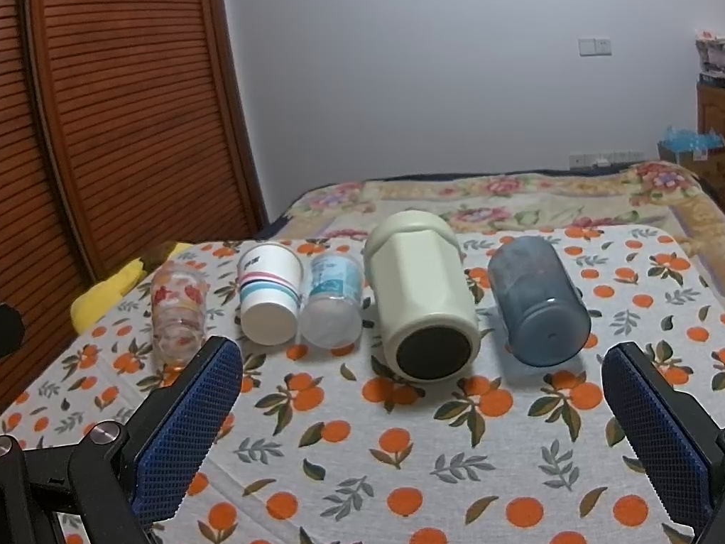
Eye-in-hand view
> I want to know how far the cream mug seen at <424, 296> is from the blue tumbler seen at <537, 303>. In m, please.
approximately 0.08 m
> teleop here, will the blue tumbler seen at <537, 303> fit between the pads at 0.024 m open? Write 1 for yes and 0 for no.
0
